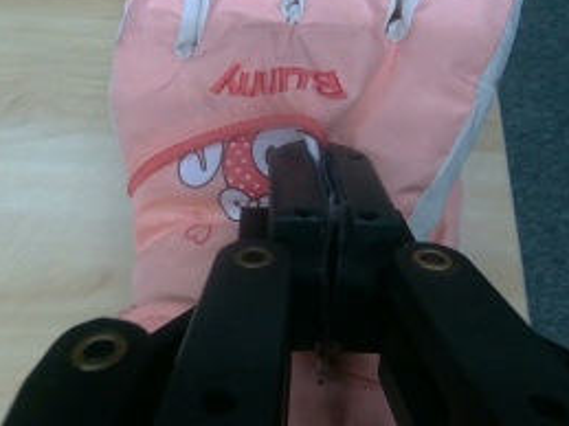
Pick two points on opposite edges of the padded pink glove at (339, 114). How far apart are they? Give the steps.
Physical size ≈ 10.3 cm
Edges: (115, 114), (484, 114)
Apparent size = 484 - 115 = 369 px
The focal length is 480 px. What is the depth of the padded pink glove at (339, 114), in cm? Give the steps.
Distance = focal length × physical size / apparent size = 480 × 10.3 / 369 = 13.4 cm
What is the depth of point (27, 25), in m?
0.196
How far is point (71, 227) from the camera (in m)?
0.164
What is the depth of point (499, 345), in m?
0.055
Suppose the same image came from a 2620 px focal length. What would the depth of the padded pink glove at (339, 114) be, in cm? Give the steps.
Distance = focal length × physical size / apparent size = 2620 × 10.3 / 369 = 73.1 cm
